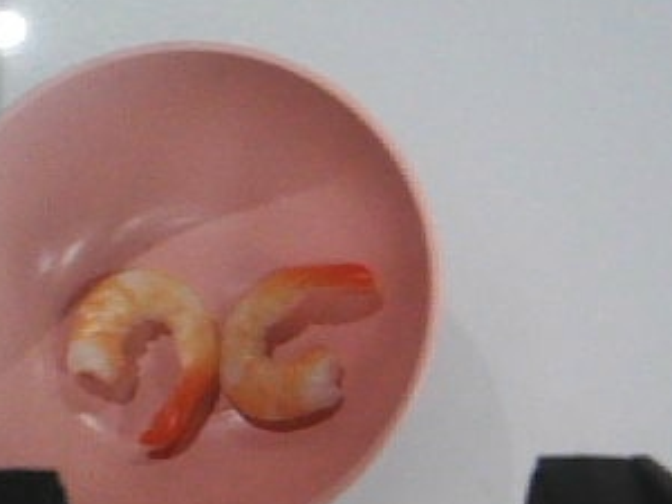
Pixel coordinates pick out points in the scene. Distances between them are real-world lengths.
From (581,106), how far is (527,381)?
91 millimetres

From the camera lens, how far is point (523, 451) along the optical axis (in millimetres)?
323

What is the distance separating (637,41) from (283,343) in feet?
0.499

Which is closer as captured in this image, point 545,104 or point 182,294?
point 182,294

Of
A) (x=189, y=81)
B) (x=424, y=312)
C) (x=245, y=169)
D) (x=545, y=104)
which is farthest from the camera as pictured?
(x=545, y=104)

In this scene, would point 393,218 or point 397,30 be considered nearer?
point 393,218

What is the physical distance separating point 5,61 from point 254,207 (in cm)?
10.2

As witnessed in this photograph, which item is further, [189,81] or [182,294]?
[182,294]

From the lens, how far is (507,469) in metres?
0.321

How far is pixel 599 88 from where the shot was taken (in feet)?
1.171

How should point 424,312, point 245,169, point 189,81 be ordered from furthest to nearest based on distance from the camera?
1. point 245,169
2. point 189,81
3. point 424,312

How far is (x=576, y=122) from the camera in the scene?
35.3 cm

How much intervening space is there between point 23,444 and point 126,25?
14.7 centimetres

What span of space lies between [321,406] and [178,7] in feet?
0.476

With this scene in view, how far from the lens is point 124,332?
31.6cm

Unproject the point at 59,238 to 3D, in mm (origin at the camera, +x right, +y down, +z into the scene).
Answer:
(-80, -4, 314)

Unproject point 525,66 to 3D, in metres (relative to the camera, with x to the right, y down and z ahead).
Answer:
(0.061, -0.060, 0.359)

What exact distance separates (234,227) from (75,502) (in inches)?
3.75

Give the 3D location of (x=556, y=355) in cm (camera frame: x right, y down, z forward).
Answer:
(6.5, 3.0, 33.1)

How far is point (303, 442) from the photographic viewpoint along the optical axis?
0.301m

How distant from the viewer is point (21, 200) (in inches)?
11.74

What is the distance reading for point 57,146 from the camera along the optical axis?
0.299 metres

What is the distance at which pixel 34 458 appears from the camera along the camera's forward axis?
28.5 centimetres
